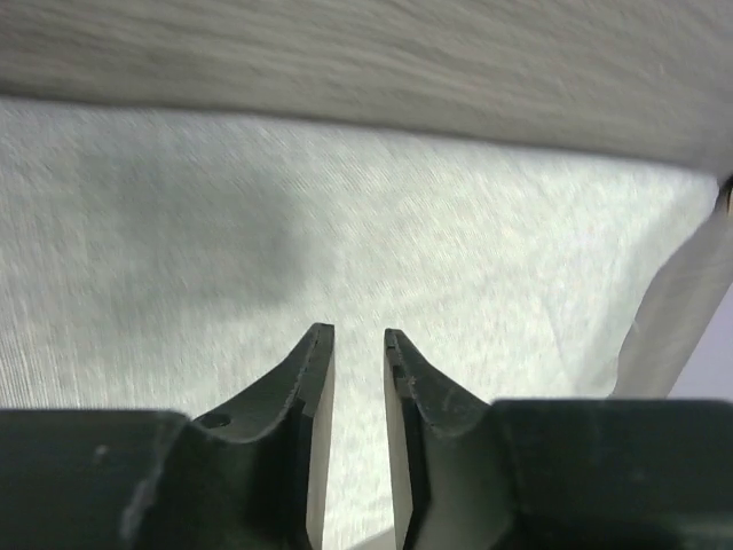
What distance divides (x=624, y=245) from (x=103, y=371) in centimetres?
33.7

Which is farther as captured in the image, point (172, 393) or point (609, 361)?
point (609, 361)

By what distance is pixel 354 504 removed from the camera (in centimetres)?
26.3

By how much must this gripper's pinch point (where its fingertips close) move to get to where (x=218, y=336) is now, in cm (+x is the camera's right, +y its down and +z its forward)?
(-5.0, 0.3, 1.0)

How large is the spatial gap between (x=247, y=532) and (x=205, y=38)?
118 millimetres

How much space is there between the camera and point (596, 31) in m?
0.21

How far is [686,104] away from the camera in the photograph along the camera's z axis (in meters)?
0.29

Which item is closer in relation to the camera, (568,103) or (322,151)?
(322,151)

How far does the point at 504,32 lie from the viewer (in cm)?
17.7

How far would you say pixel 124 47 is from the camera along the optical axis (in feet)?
0.36

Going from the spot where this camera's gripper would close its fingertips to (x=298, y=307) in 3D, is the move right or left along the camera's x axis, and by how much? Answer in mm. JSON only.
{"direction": "left", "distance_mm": 24}

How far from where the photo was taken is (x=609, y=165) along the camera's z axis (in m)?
0.27

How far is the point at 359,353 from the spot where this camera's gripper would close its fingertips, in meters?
0.06

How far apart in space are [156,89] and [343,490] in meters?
0.22

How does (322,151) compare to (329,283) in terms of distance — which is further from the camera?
(329,283)

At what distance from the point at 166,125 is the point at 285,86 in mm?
37

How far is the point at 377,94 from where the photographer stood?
156mm

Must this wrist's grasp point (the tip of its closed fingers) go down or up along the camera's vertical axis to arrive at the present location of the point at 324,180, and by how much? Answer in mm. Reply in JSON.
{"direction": "up", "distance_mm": 52}

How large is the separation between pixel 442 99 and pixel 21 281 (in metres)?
0.15

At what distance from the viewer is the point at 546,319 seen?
305mm

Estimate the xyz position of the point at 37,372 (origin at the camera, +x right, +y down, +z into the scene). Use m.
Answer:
(-0.096, 0.028, 0.129)

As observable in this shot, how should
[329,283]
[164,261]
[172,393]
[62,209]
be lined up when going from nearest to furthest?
1. [62,209]
2. [164,261]
3. [172,393]
4. [329,283]

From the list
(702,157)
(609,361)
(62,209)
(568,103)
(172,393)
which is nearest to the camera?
(62,209)

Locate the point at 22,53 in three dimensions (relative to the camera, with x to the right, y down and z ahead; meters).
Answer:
(-0.077, -0.050, 0.099)

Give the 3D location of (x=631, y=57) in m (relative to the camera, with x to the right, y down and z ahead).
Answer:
(0.139, -0.116, 0.234)

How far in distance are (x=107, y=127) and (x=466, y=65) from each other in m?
0.13

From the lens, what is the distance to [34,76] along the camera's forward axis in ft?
0.33
